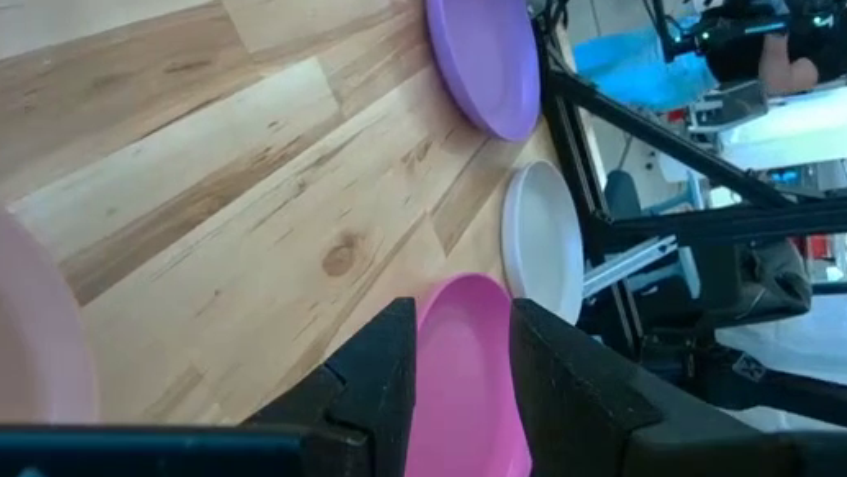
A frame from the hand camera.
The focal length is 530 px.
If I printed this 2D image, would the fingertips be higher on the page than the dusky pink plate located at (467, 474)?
yes
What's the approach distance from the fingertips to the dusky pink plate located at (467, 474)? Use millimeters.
219 mm
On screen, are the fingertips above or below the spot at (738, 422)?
above
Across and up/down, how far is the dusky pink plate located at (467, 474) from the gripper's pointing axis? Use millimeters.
24 mm to the right, then 256 mm down
